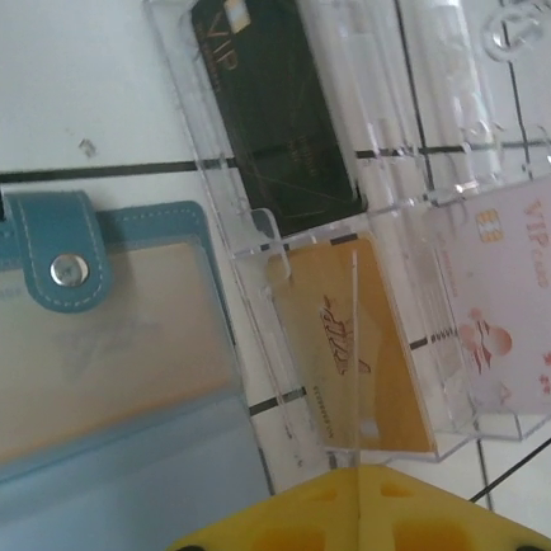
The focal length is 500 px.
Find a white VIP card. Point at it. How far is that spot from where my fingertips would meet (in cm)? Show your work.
Where the fingertips would meet: at (358, 495), depth ≈ 9.3 cm
White VIP card: at (507, 241), depth ≈ 18.4 cm
Ahead = object depth - fingertip depth = 18.4 - 9.3 = 9.1 cm
Right of the fingertips ≈ 5.7 cm
Down from the fingertips ≈ -5.9 cm
Total distance = √(ahead² + right² + down²) = √(9.1² + 5.7² + (-5.9)²) = 12.3 cm
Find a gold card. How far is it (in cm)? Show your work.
Pixel: (366, 396)
Opposite edges: (315, 246), (378, 448)
Size in the image = √((378 - 315)² + (448 - 246)²) = 212 px
Physical size ≈ 8.6 cm
Depth = focal length · physical size / size in the image = 500 · 8.6 / 212 = 20.3 cm
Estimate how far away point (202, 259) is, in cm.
18.6
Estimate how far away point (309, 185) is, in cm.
18.1
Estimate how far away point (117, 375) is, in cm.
16.4
